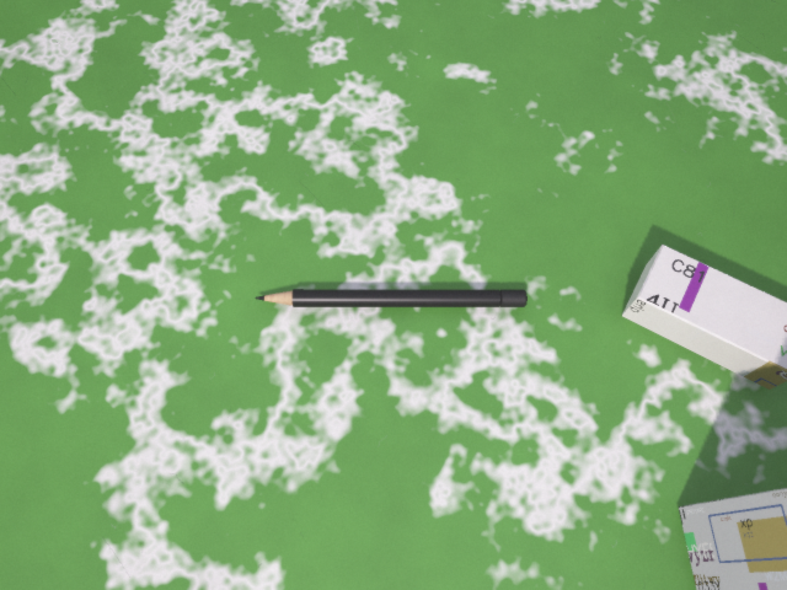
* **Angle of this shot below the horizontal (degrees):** 67
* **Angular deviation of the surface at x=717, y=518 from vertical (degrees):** 18
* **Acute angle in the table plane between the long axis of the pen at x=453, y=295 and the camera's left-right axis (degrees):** 0
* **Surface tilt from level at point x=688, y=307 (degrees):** 0
